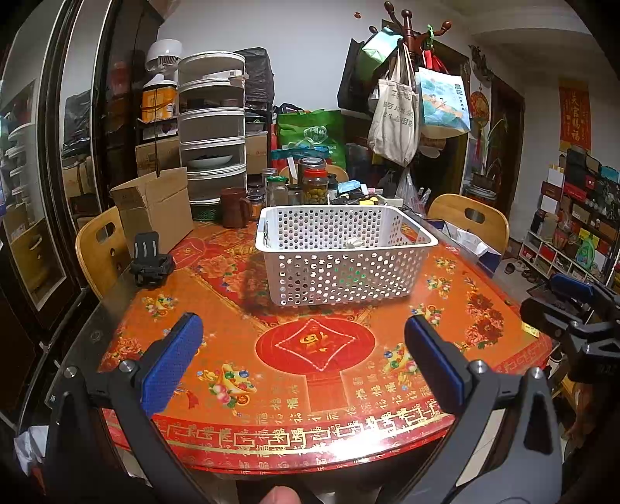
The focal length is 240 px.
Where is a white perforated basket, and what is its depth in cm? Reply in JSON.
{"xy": [345, 252], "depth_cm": 34.4}
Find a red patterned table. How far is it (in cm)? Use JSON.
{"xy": [317, 345], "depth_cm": 33.9}
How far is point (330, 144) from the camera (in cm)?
126.9
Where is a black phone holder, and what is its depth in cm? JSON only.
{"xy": [149, 260], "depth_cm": 43.5}
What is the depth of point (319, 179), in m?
0.83
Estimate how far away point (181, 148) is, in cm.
67.7
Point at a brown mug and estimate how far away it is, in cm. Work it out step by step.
Pixel: (232, 207)
Endpoints: (235, 188), (236, 228)
Size in pixels = √((236 − 235)² + (228 − 188)²) = 40 px
True size ≈ 12.5 cm
Distance from the camera = focal length × true size ÷ size in pixels = 240 × 12.5 ÷ 40 = 75.0 cm
